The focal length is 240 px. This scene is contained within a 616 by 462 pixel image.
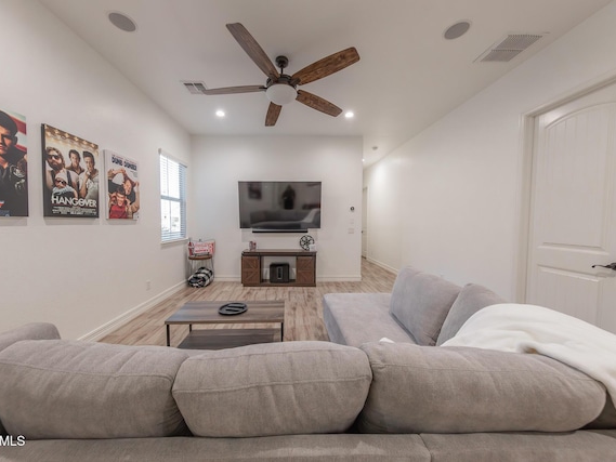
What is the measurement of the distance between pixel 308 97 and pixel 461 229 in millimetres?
2668

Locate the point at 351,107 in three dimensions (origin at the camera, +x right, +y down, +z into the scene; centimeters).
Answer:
(58, -172, 344)

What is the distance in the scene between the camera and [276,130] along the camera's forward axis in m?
4.26

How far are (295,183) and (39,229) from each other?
3406mm

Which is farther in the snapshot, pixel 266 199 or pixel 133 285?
pixel 266 199

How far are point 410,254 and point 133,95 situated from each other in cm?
493

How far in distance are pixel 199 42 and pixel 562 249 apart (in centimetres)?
372

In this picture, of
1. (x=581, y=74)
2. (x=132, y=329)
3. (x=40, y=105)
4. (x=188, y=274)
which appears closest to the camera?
(x=40, y=105)

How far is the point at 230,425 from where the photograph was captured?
58 cm

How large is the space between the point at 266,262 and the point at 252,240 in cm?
50

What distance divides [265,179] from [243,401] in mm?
4271

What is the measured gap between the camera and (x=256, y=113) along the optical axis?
352 cm

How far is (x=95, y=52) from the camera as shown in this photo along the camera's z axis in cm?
222

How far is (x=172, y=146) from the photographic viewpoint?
370 centimetres

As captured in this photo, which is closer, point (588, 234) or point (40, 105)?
point (40, 105)

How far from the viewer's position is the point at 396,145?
5.23m

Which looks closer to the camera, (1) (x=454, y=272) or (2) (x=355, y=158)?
(1) (x=454, y=272)

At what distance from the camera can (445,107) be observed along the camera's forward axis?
11.7 feet

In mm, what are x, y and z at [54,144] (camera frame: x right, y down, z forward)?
(-2068, -705, 1847)

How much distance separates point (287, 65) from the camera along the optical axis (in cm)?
247

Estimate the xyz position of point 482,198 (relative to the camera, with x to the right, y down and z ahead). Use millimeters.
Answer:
(2119, -400, 3144)

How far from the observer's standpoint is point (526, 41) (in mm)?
2278

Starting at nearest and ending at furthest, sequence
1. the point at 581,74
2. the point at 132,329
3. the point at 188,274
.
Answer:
the point at 581,74 → the point at 132,329 → the point at 188,274
